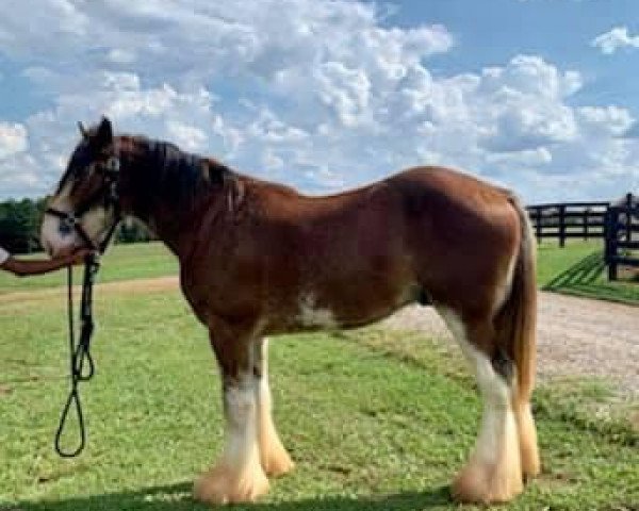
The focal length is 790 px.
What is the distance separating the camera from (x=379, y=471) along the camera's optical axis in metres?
5.07

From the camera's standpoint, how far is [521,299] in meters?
4.52

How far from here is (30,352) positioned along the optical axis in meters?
10.9

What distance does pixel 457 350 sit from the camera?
8938 millimetres

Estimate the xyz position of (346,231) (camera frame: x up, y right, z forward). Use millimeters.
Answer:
(135, 153, 4473)

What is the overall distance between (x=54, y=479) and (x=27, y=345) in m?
6.83

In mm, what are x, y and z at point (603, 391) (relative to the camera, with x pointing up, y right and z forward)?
(-1151, 2407, 6723)

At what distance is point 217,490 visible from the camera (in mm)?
4586

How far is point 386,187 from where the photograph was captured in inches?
179

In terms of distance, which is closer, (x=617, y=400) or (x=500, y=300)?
(x=500, y=300)

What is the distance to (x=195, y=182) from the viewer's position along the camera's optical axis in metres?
4.73

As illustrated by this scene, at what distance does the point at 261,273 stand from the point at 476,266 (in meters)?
1.20

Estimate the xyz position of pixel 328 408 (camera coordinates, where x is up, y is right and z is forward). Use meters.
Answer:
(-1.31, 0.08, 6.81)

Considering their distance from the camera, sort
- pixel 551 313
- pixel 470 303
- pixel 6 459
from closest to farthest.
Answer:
1. pixel 470 303
2. pixel 6 459
3. pixel 551 313

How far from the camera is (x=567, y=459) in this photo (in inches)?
202

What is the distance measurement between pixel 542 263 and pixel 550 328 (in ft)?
34.5

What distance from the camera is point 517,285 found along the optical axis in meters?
4.52

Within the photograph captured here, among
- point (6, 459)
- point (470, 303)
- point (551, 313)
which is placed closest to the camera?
point (470, 303)

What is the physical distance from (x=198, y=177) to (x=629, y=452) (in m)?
3.28

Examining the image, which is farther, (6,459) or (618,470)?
(6,459)

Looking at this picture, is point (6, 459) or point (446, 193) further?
point (6, 459)

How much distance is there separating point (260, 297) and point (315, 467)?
1403 mm

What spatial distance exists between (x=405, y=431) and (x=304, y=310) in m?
1.90
